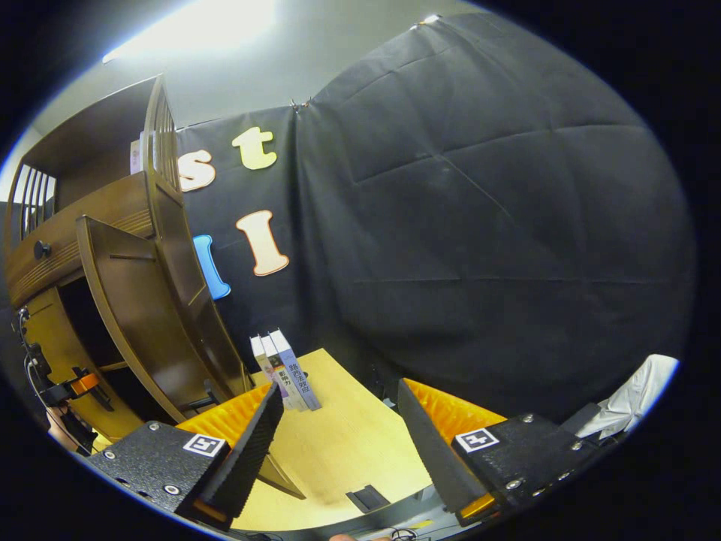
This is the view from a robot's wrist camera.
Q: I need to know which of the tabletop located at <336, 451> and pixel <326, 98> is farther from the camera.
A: pixel <326, 98>
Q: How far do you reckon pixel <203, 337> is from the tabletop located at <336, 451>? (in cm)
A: 39.0 cm
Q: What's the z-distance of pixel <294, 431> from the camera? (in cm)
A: 44.4 cm
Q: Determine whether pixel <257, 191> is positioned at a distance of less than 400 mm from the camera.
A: no
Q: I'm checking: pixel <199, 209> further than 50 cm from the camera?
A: yes
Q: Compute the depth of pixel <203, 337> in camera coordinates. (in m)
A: 0.369 m
